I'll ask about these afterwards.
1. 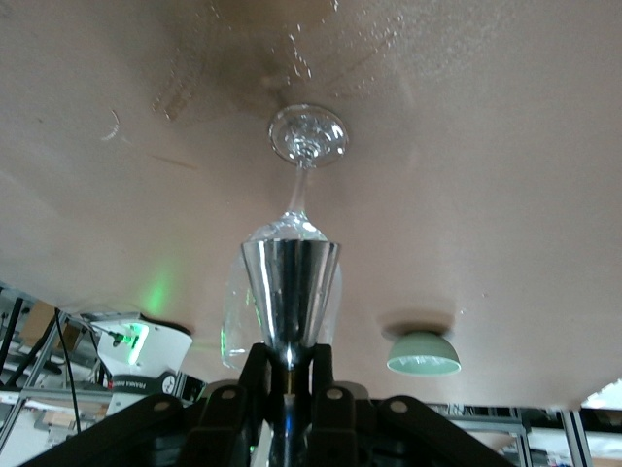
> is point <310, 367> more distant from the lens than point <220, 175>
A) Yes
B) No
B) No
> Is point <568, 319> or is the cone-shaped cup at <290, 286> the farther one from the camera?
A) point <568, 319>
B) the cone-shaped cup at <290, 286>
A) point <568, 319>
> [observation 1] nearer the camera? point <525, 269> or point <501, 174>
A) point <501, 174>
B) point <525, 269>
A) point <501, 174>
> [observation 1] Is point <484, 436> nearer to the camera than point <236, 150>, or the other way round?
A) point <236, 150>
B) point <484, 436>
A) point <236, 150>
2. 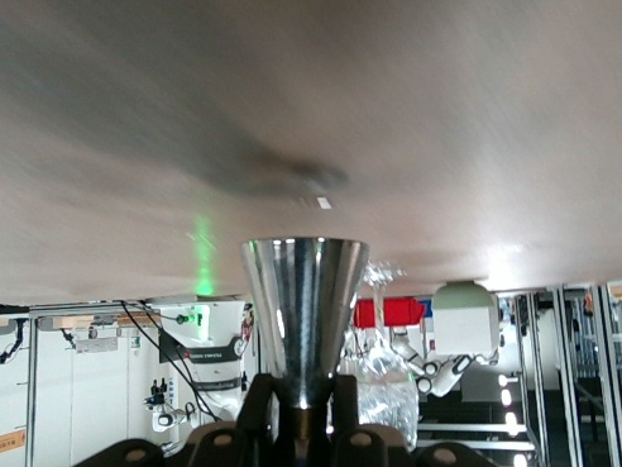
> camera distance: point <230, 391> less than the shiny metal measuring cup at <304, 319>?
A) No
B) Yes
A) No
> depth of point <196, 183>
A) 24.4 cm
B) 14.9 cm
B) 14.9 cm
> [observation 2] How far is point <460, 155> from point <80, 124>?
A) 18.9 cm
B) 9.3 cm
B) 9.3 cm
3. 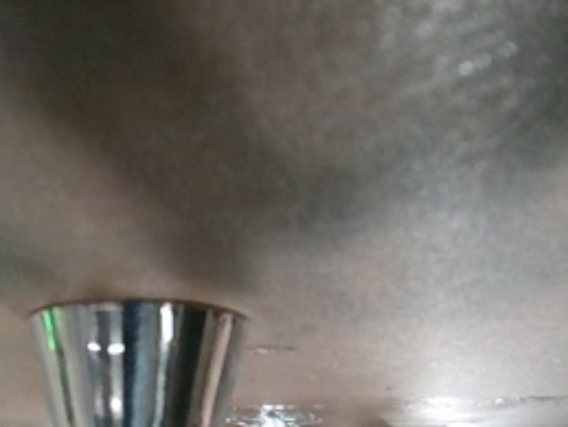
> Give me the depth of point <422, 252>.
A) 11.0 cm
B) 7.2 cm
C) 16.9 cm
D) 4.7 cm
A) 11.0 cm
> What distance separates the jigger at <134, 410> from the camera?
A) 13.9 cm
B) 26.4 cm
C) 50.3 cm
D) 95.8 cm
A) 13.9 cm
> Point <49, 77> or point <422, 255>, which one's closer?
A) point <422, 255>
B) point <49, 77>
B) point <49, 77>
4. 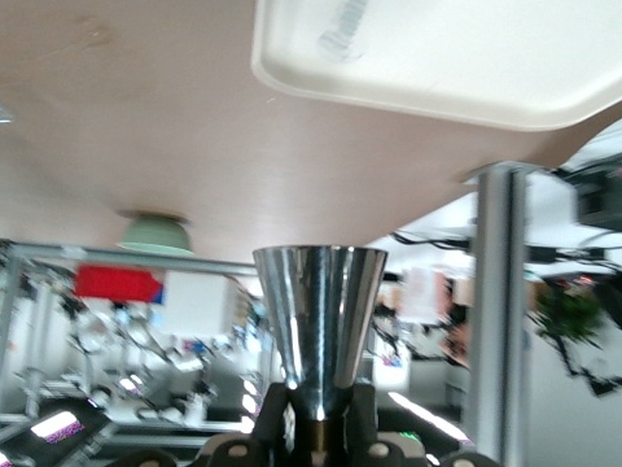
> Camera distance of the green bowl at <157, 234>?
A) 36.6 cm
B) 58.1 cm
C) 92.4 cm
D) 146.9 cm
C) 92.4 cm
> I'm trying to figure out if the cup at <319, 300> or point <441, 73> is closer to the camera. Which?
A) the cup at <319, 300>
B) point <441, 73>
A) the cup at <319, 300>
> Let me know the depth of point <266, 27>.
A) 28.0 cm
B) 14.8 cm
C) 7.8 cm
A) 28.0 cm
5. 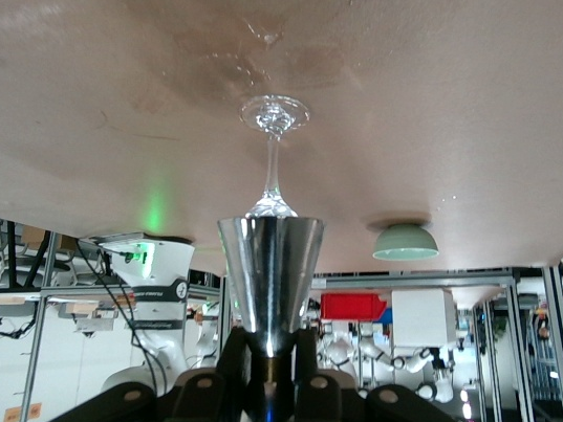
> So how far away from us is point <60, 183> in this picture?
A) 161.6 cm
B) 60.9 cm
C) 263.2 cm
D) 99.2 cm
B) 60.9 cm
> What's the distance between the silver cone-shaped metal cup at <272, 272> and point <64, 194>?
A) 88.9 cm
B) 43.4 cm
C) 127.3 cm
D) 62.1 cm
D) 62.1 cm
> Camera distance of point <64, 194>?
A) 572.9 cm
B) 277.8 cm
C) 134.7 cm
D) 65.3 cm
D) 65.3 cm
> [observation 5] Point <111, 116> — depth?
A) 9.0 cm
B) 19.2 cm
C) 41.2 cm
C) 41.2 cm
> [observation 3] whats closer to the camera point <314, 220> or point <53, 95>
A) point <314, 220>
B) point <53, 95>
B) point <53, 95>
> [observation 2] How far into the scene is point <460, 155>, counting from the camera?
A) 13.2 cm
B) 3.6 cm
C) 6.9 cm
A) 13.2 cm
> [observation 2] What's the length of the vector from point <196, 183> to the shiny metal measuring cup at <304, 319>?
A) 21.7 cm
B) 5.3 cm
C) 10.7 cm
B) 5.3 cm
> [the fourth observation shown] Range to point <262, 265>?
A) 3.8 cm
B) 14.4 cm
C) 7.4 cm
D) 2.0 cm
B) 14.4 cm
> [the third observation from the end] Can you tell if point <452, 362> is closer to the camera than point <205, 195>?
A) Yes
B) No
B) No
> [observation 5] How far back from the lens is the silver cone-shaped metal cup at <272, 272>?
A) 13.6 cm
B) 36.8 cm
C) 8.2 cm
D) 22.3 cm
A) 13.6 cm
